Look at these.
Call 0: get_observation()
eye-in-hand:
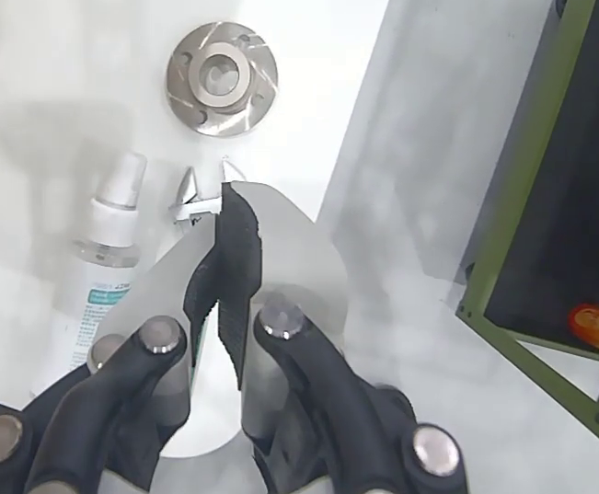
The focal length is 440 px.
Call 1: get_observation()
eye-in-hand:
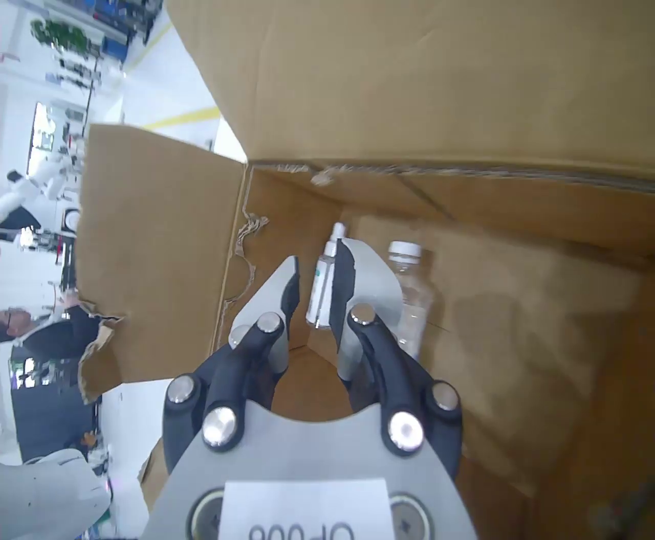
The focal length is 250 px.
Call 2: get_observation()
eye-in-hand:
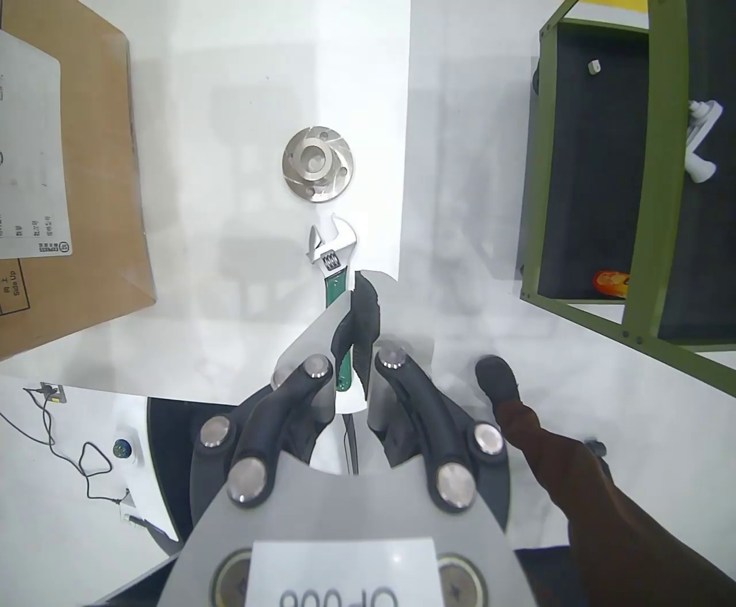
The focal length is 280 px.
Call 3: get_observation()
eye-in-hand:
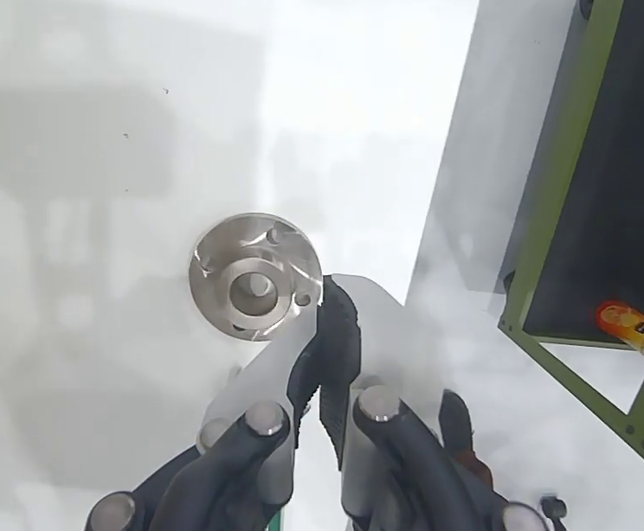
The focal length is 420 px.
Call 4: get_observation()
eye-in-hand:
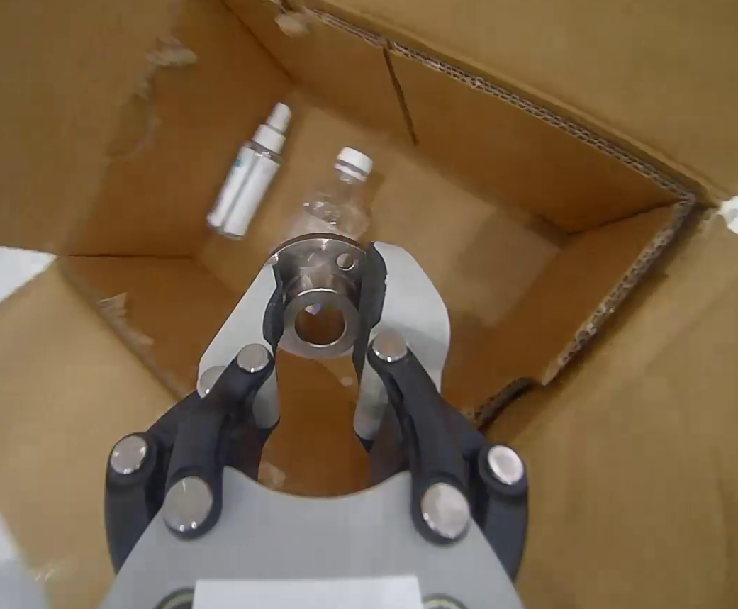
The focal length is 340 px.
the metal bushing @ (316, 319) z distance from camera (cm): 13.0
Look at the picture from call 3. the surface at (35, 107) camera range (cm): 15.9
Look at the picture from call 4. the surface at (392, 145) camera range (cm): 30.4
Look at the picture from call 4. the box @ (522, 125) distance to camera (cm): 15.4
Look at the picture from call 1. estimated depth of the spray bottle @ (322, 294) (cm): 31.6
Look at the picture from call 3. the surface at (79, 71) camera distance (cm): 15.6
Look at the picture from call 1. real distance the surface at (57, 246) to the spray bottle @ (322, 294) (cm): 531.2
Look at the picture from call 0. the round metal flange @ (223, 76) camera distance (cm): 20.6
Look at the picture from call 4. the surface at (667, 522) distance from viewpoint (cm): 12.5
